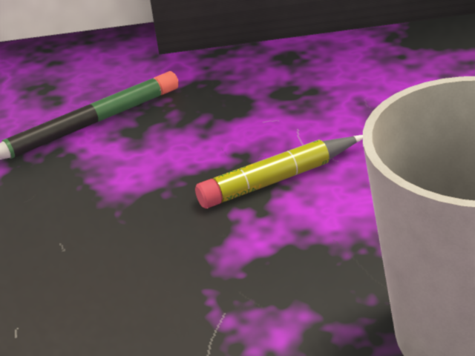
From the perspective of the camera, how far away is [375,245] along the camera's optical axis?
0.373m

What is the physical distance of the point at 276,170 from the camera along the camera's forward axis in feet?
1.340

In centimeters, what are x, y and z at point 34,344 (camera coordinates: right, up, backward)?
(-7.9, -6.5, -34.4)

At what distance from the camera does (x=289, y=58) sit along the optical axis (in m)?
0.515

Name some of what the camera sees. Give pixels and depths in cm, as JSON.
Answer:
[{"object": "pen", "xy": [87, 116], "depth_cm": 46.7}]

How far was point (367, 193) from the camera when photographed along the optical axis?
40.3 cm

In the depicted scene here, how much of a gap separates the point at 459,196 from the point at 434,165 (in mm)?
17

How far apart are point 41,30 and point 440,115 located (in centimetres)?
30.6

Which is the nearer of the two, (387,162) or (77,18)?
(387,162)

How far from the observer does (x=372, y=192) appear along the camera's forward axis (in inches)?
11.15

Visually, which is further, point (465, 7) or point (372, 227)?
point (465, 7)

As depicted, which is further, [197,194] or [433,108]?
[197,194]

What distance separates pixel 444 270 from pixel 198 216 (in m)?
0.154

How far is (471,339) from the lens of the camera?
28.9 cm

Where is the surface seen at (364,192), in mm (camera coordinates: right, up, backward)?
(58, -7, -404)

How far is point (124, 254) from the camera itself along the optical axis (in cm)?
38.4

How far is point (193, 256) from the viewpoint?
1.242ft

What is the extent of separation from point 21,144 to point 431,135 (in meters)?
0.226
